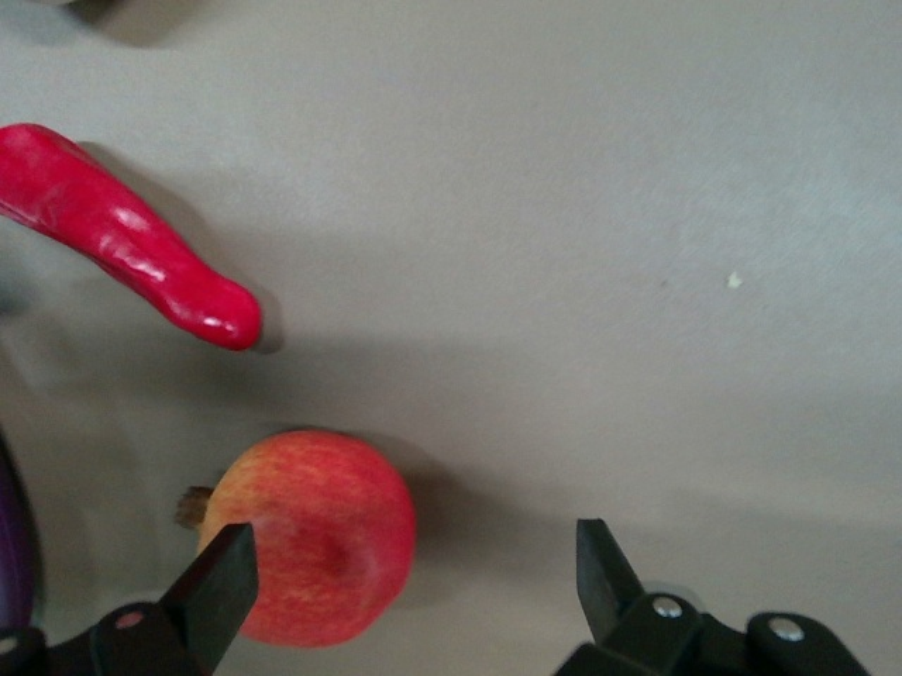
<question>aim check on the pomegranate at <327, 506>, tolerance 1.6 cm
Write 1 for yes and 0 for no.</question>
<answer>0</answer>
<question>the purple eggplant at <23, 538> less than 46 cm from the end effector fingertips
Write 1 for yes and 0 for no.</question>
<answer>1</answer>
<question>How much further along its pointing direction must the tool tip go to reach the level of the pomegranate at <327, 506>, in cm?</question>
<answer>1.7 cm</answer>
